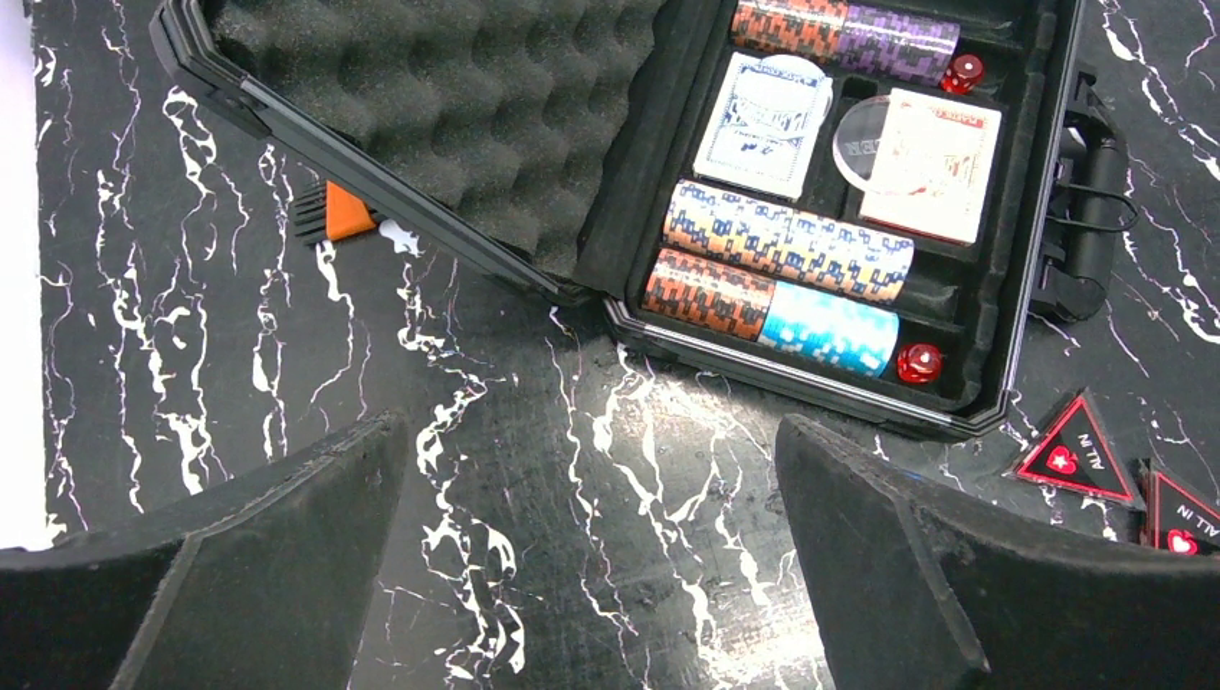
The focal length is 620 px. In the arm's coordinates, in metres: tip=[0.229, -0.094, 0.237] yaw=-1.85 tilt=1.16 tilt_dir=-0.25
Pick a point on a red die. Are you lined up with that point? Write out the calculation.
Red die: at (963, 75)
Where the gripper would land if lowered vertically: (622, 487)
Gap right in the image ≈ 0.217 m
Gap up in the image ≈ 0.249 m
Image right, in the arm's axes = (cos(yaw), sin(yaw)) = (cos(-1.85), sin(-1.85)) = (-0.276, -0.961)
Image up, in the arm's axes = (-sin(yaw), cos(yaw)) = (0.961, -0.276)
Move = gap right * image right + gap up * image up = 0.217 * (-0.276, -0.961) + 0.249 * (0.961, -0.276) = (0.179, -0.277) m
Target = tip + move = (0.229, -0.094) + (0.179, -0.277) = (0.408, -0.371) m
Length of the move = sqrt(0.179^2 + (-0.277)^2) = 0.330 m
Lined up (within 0.02 m)? 0.330 >= 0.02, so no
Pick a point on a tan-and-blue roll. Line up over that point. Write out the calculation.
Tan-and-blue roll: at (840, 258)
Where the gripper would land if lowered vertically: (622, 487)
Gap right in the image ≈ 0.123 m
Gap up in the image ≈ 0.119 m
Image right, in the arm's axes = (cos(yaw), sin(yaw)) = (cos(-1.85), sin(-1.85)) = (-0.276, -0.961)
Image up, in the arm's axes = (-sin(yaw), cos(yaw)) = (0.961, -0.276)
Move = gap right * image right + gap up * image up = 0.123 * (-0.276, -0.961) + 0.119 * (0.961, -0.276) = (0.080, -0.151) m
Target = tip + move = (0.229, -0.094) + (0.080, -0.151) = (0.309, -0.245) m
Length of the move = sqrt(0.080^2 + (-0.151)^2) = 0.171 m
Lined up to begin with (within 0.02 m)? 0.171 >= 0.02, so no
